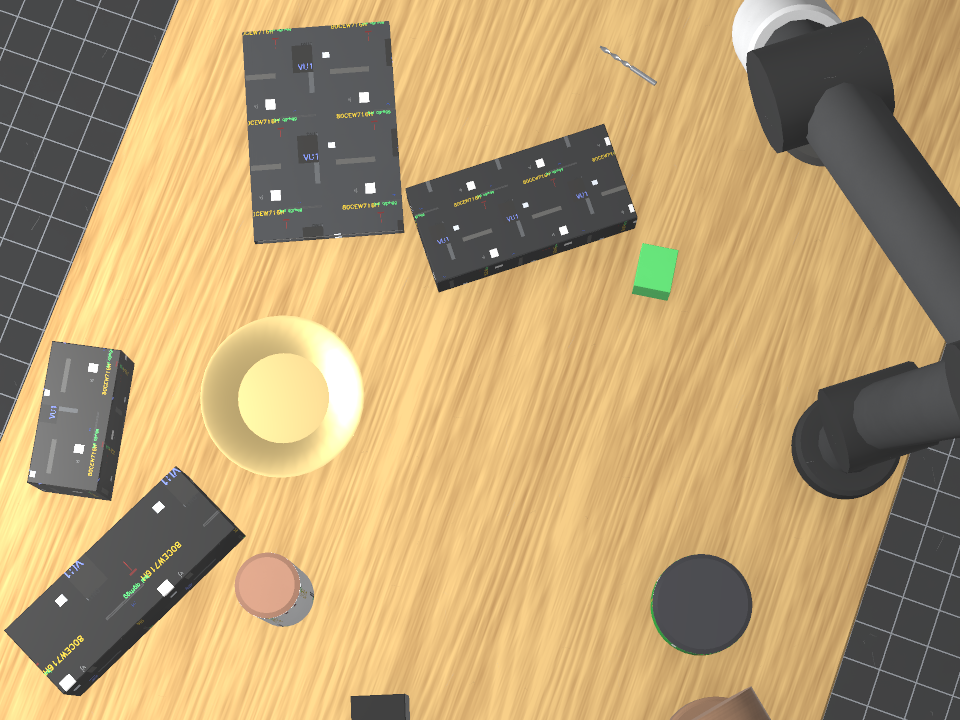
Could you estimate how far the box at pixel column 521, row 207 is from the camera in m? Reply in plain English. 1.85 metres or so.
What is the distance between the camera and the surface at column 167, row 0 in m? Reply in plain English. Approximately 2.62 metres.
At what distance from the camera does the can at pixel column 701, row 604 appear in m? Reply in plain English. The camera is 1.79 metres from the can at pixel column 701, row 604.
